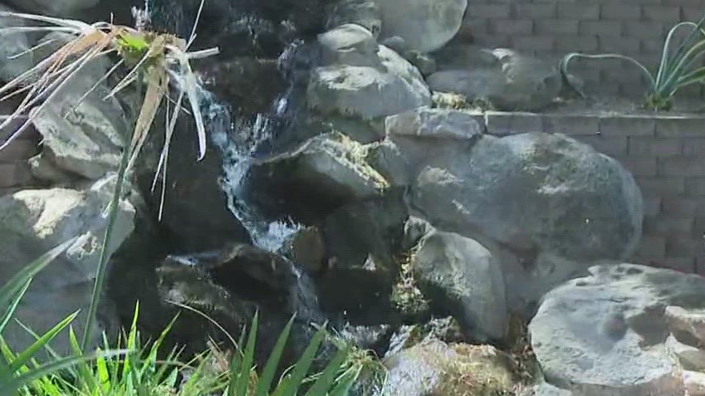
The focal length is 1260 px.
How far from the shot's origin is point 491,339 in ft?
20.0

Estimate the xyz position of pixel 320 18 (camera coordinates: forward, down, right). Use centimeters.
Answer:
(778, -111, -20)

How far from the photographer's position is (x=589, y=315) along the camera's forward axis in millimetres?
5825

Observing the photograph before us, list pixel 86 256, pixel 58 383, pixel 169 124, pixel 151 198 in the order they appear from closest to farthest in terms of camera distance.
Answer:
pixel 169 124
pixel 58 383
pixel 86 256
pixel 151 198

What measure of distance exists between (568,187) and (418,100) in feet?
3.20

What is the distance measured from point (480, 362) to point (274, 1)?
10.4 feet

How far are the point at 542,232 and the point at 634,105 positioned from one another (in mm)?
1656

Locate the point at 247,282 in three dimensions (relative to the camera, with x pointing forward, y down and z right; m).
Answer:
(5.89, 0.40, -0.49)

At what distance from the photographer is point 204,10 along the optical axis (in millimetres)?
7407

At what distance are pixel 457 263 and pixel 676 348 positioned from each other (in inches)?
41.4

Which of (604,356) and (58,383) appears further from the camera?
(604,356)

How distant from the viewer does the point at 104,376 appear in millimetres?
2488

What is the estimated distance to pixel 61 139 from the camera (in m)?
5.61

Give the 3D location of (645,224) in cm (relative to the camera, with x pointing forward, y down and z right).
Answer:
(698, 14, 155)

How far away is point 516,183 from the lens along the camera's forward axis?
6.48m

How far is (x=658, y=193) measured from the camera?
7.02 meters

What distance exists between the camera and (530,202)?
6.46m

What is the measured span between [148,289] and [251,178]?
1.16 metres

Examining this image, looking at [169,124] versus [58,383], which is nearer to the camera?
[169,124]

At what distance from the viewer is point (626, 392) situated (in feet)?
18.1

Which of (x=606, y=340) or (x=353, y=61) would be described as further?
(x=353, y=61)

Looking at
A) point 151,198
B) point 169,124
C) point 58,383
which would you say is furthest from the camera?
point 151,198

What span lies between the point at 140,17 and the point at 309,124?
3.91 feet
